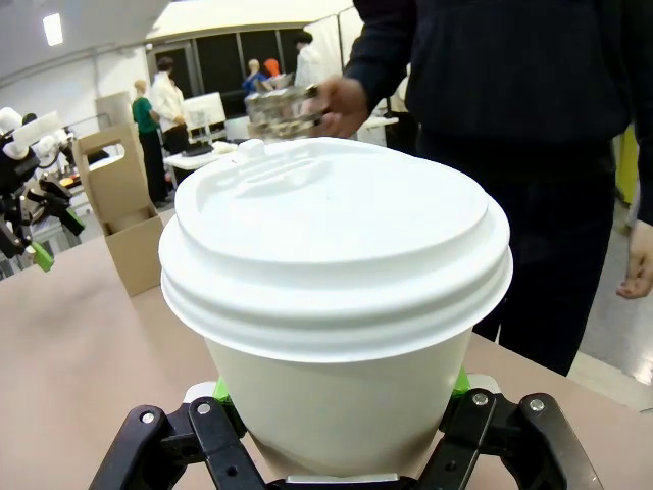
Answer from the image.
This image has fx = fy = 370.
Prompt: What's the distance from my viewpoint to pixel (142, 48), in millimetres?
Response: 5134 mm.

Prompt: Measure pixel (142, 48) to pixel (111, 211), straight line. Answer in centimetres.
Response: 642.9 cm.

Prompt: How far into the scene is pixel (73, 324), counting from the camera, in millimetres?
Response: 410 mm.

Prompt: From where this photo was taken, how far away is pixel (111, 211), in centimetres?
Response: 49.7 cm.

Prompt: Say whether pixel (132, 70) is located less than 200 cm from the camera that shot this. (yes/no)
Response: No.

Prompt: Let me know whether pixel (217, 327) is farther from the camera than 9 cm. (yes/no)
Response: No.

